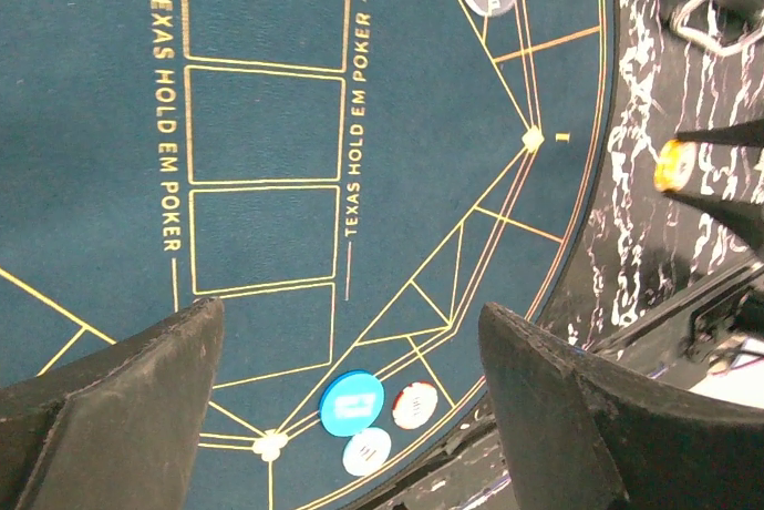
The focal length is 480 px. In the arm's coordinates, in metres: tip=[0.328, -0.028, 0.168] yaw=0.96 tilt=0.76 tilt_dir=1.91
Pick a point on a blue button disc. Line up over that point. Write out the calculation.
Blue button disc: at (352, 398)
Spot straight below the gripper: (227, 221)
Offset right in the picture ≈ 0.078 m
Offset up in the picture ≈ -0.136 m
Picture right, in the arm's axes = (cos(yaw), sin(yaw)) = (cos(0.96), sin(0.96)) = (0.574, 0.819)
Picture up, in the arm's axes = (-sin(yaw), cos(yaw)) = (-0.819, 0.574)
Move = offset right × picture right + offset up × picture up = 0.078 × (0.574, 0.819) + (-0.136) × (-0.819, 0.574) = (0.156, -0.014) m
Goal = tip + move = (0.328, -0.028) + (0.156, -0.014) = (0.484, -0.042) m
Distance to move = √(0.156² + (-0.014)²) = 0.157 m
Lined up to begin with (within 0.02 m)? 0.157 ≥ 0.02, so no
